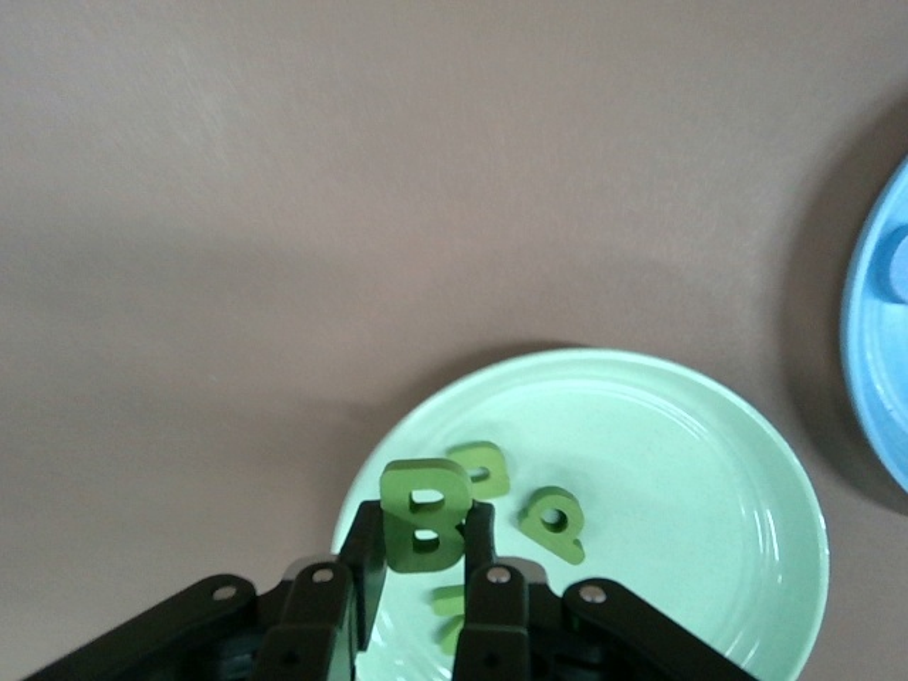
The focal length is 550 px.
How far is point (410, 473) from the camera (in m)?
0.15
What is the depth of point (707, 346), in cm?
22.8
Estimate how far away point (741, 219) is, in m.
0.22
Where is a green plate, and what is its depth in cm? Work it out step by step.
Position in the image: (698, 500)
Edge pixels: (397, 424), (828, 555)
Apparent size = √((828 − 397)² + (555 − 424)²) = 450 px
Physical size ≈ 17.7 cm
Distance from the camera = focal length × physical size / apparent size = 550 × 17.7 / 450 = 21.6 cm
